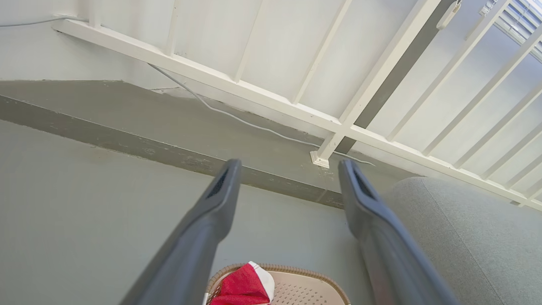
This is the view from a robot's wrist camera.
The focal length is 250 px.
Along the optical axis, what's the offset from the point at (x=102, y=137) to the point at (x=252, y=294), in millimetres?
about -234 mm
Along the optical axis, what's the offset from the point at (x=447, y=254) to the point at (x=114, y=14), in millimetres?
about 197 mm
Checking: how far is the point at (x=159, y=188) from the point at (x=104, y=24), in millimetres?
about 455 mm
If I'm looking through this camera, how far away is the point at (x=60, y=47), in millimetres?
about 627 mm
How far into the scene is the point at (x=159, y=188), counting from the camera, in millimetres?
about 647 mm
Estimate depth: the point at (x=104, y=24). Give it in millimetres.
about 645 mm
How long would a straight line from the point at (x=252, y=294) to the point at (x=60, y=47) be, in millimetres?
about 754 mm
